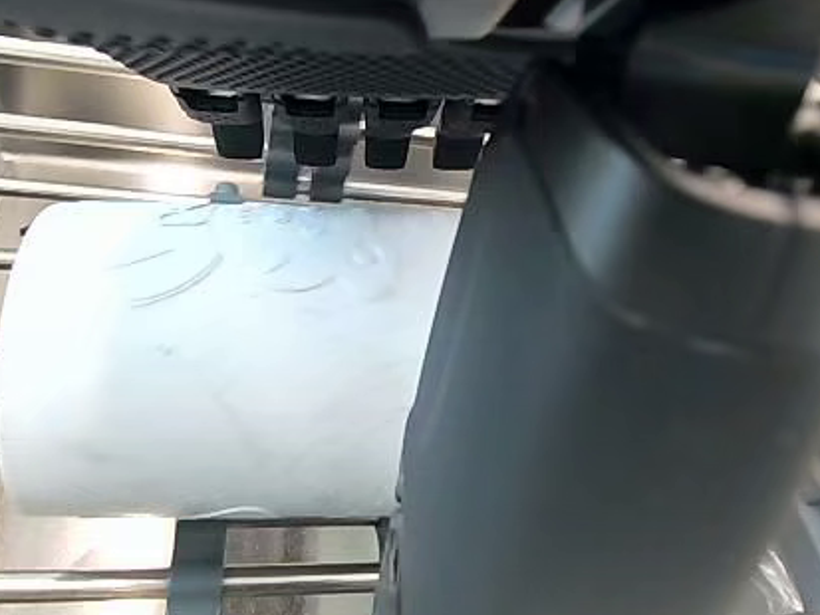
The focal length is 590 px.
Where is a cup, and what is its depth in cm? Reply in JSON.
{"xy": [213, 360], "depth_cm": 11.9}
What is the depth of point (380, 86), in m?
0.075
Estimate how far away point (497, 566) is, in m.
0.062
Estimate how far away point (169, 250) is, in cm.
12.7
